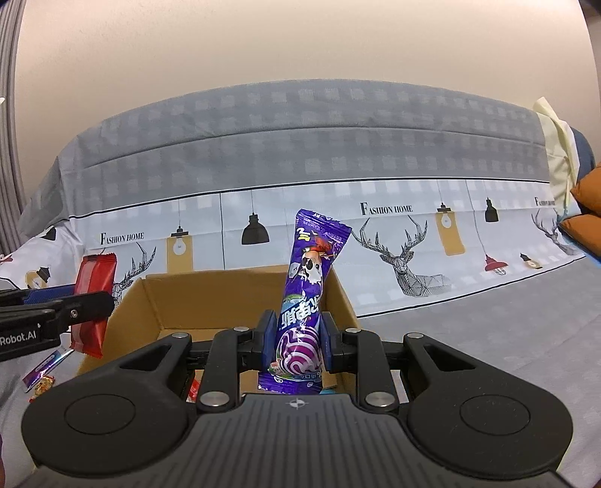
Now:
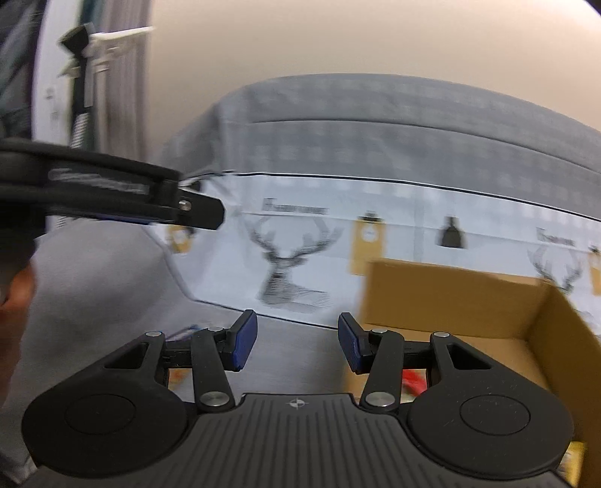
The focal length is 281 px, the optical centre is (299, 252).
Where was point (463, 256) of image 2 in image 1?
[269, 249]
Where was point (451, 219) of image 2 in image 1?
[250, 217]
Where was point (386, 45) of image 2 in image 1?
[200, 62]
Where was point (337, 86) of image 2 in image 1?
[145, 118]
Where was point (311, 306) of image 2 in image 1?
hidden
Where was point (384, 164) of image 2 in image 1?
[187, 181]
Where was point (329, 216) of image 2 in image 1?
[147, 239]
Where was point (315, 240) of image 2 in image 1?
[140, 262]
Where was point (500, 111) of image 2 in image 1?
[303, 99]
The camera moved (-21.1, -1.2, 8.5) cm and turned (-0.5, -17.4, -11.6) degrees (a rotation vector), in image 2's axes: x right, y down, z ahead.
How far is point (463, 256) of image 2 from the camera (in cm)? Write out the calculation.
Same point in image 1: (269, 249)
Lens distortion: too large to triangulate
Depth: about 49.4 cm
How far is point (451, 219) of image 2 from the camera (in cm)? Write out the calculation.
Same point in image 1: (250, 217)
Lens distortion: too large to triangulate
Depth: about 51.5 cm
